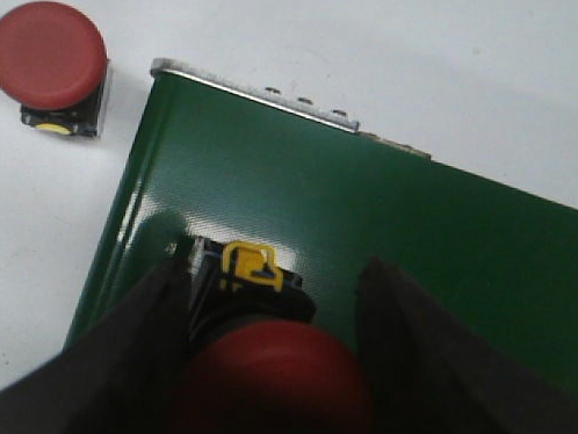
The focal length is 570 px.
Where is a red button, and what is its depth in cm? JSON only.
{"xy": [45, 48], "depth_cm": 19.6}
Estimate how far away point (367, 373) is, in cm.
11.7
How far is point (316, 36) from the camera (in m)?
0.295
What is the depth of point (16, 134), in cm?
26.0
